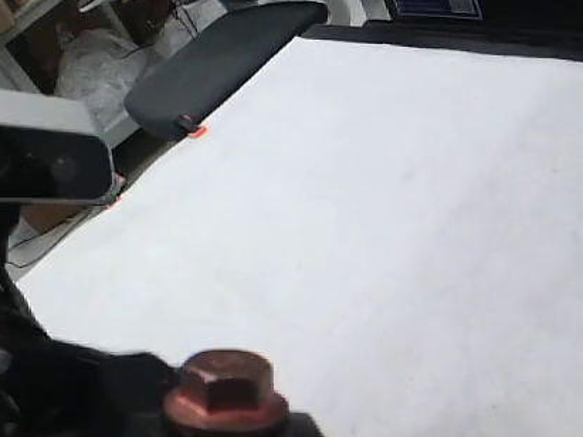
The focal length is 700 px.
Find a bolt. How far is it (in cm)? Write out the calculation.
Position in the image: (223, 392)
Endpoints: (170, 391), (275, 391)
Span in the image = 275 - 170 = 105 px
True span ≈ 1.6 cm
Depth = focal length * true span / span in the image = 700 * 1.6 / 105 = 10.7 cm
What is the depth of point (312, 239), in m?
0.53
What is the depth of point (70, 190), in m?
0.17
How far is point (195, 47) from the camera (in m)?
1.74
